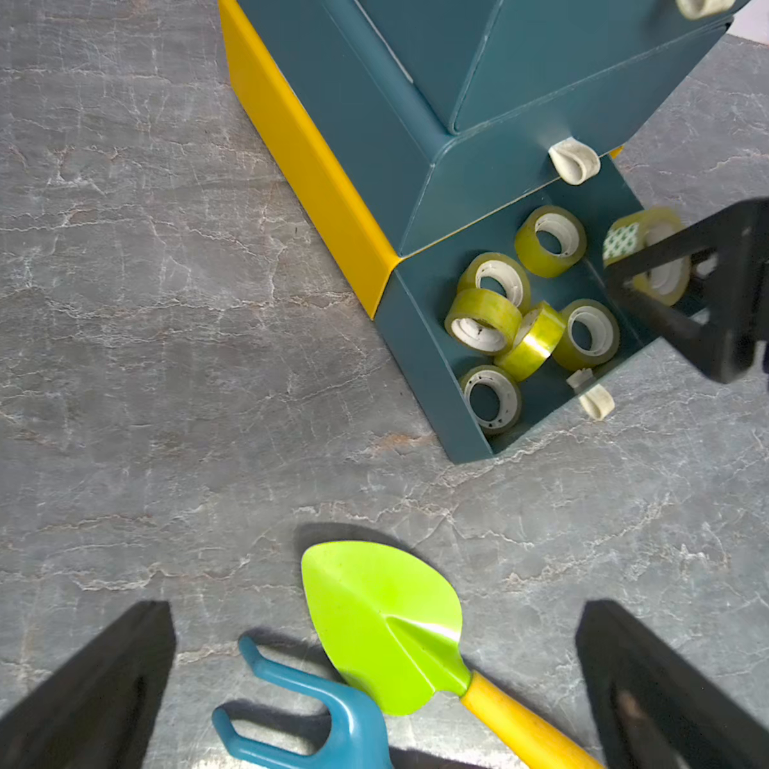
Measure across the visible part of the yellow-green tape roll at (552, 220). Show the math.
Real span ~ 4.6 cm
Edge pixels: (527, 219), (572, 264)
Apparent span = sqrt((572 - 527)**2 + (264 - 219)**2) = 64 px
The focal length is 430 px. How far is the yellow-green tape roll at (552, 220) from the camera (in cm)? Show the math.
Depth = focal length * real span / apparent span = 430 * 4.6 / 64 = 30.9 cm
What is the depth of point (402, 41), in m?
0.15
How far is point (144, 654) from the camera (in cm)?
8.7
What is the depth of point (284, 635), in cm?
23.7
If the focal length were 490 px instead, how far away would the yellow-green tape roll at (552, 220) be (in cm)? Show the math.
Depth = focal length * real span / apparent span = 490 * 4.6 / 64 = 35.2 cm
